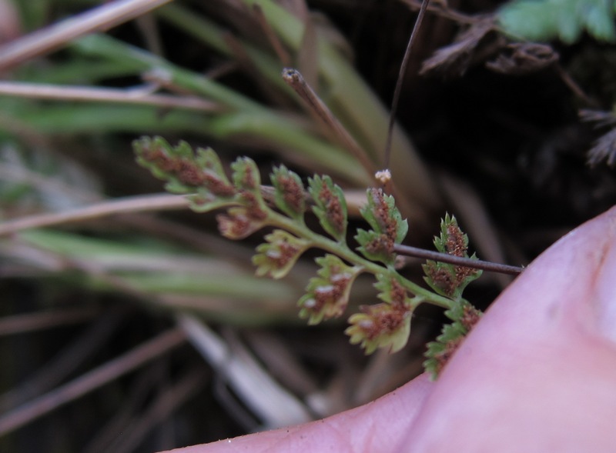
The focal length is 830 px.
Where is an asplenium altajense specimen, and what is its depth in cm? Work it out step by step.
Pixel: (336, 248)
Opposite edges: (139, 140), (472, 324)
Size in the image = sqrt((472 - 139)**2 + (324 - 140)**2) = 380 px
Real size ~ 2.8 cm
Distance from the camera = focal length * real size / size in the image = 830 * 2.8 / 380 = 6.1 cm
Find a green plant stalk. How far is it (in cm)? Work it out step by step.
Pixel: (236, 104)
Opposite edges: (86, 37), (370, 178)
Size in the image = sqrt((370 - 86)**2 + (178 - 37)**2) = 317 px
Real size ~ 3.0 cm
Distance from the camera = focal length * real size / size in the image = 830 * 3.0 / 317 = 7.9 cm
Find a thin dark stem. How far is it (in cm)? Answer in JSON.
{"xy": [458, 259], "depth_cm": 5.8}
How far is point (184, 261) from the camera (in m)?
0.095
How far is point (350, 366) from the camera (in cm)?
9.8
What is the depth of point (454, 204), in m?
0.086
